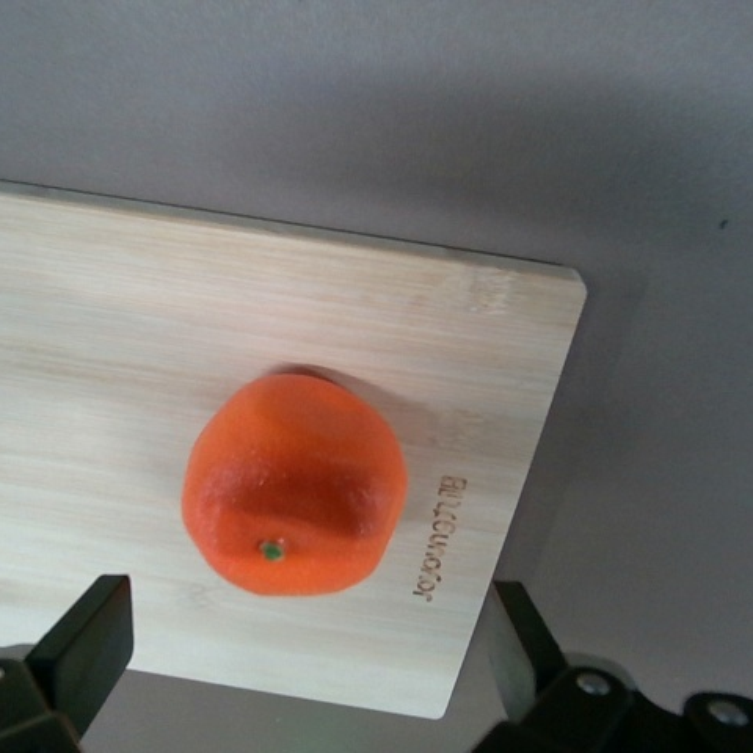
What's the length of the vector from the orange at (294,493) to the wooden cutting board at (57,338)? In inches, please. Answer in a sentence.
distance from the orange at (294,493) to the wooden cutting board at (57,338) is roughly 4.4in
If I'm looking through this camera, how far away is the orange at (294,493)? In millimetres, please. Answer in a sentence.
Looking through the camera, the orange at (294,493) is about 180mm away.
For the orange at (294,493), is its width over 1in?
yes
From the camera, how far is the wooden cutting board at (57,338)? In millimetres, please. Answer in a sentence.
The estimated depth of the wooden cutting board at (57,338) from the camera is 222mm.
